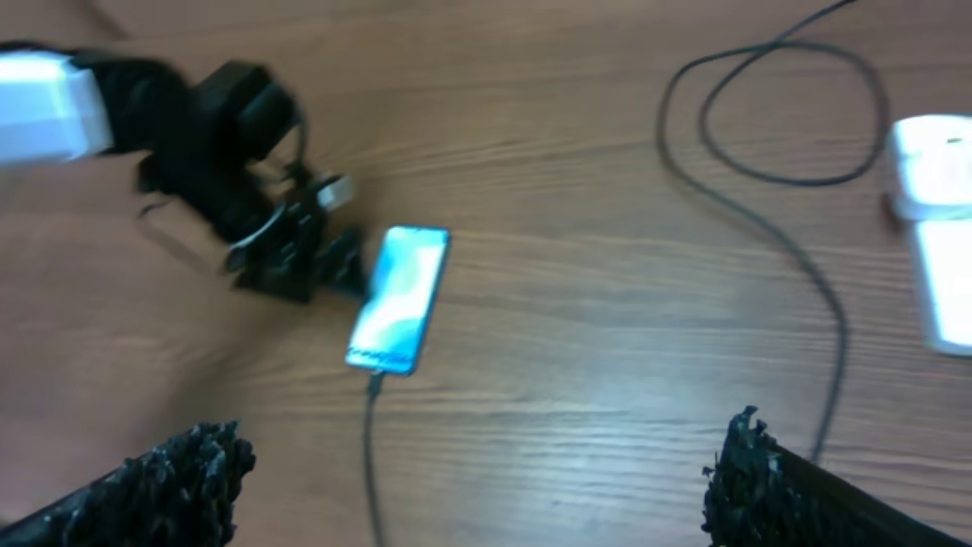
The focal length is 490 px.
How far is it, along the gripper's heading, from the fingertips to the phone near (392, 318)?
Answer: 365 millimeters.
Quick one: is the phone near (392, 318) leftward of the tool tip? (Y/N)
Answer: Y
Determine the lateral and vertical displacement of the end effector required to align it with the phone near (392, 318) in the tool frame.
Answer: 93 millimeters to the left; 181 millimeters down.
